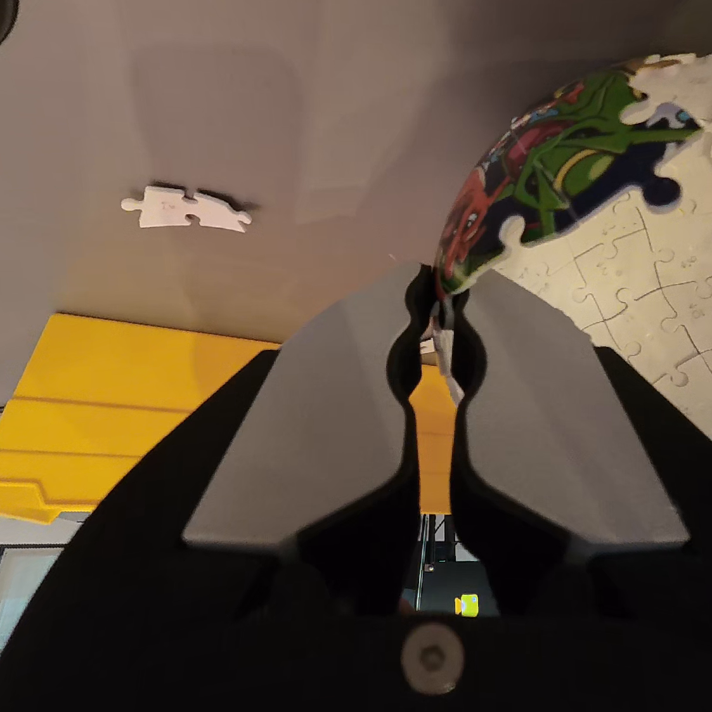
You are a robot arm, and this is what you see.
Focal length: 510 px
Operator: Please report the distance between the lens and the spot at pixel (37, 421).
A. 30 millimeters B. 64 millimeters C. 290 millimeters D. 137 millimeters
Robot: C. 290 millimeters
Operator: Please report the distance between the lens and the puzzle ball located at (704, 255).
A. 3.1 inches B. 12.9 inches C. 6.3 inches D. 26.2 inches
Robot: C. 6.3 inches
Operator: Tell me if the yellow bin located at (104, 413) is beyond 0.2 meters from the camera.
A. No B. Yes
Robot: B. Yes
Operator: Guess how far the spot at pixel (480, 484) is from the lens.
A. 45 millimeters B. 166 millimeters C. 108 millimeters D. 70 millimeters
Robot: D. 70 millimeters
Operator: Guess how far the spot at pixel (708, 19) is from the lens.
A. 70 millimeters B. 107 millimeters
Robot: B. 107 millimeters
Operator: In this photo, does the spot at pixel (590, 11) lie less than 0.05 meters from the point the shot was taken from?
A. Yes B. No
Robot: B. No
